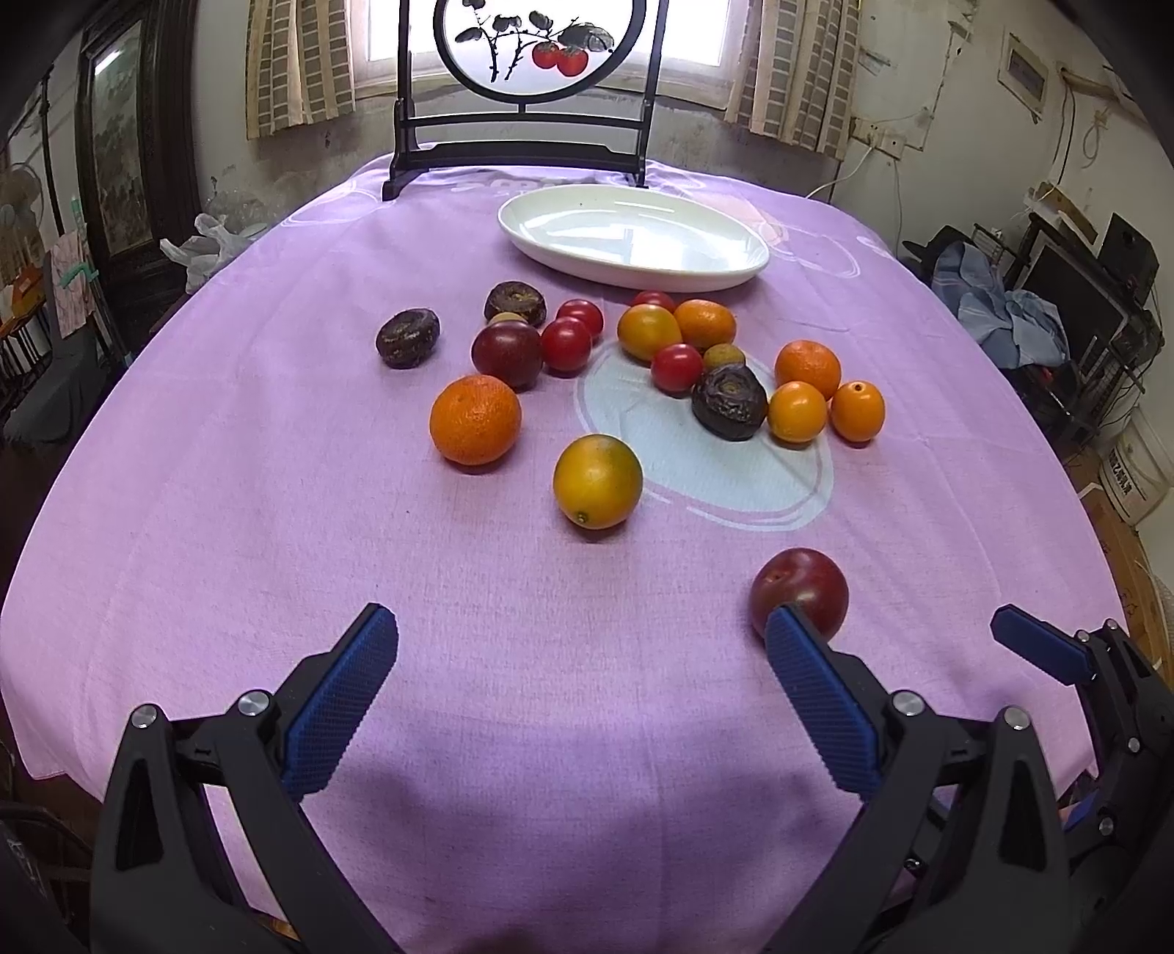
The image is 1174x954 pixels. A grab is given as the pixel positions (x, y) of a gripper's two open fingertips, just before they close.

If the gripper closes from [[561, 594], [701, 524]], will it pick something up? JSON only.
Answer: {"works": false, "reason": "misses"}

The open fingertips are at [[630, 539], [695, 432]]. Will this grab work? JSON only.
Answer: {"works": false, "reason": "slips"}

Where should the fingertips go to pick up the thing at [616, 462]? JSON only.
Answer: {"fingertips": [[529, 487], [661, 510]]}

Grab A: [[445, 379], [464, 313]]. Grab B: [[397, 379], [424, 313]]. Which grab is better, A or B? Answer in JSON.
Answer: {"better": "B", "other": "misses"}

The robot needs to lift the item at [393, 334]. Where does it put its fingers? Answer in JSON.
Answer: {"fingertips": [[361, 354], [456, 333]]}

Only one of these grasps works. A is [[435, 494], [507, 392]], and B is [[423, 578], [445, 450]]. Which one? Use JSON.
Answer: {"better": "A", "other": "finger_hits_object"}

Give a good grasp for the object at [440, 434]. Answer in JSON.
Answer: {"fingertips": [[453, 487], [525, 407]]}

